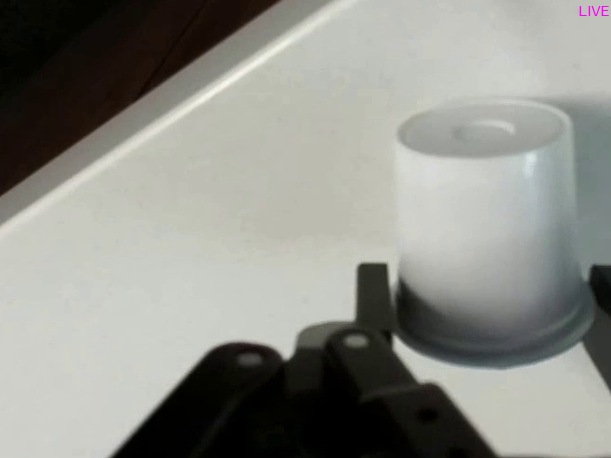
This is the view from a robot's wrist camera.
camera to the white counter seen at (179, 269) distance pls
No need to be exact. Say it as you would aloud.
Two hundred six millimetres.
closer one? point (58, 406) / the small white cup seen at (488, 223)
The small white cup seen at (488, 223).
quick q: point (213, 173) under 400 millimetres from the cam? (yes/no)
Yes.
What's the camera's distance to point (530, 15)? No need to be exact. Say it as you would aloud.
One hundred forty-nine millimetres.
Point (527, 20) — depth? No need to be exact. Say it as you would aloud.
One hundred forty-nine millimetres.
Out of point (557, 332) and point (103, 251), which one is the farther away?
Point (103, 251).
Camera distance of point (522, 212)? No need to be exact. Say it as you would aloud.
One hundred thirty-six millimetres.
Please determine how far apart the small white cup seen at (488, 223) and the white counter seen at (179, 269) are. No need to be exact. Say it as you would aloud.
One hundred two millimetres.
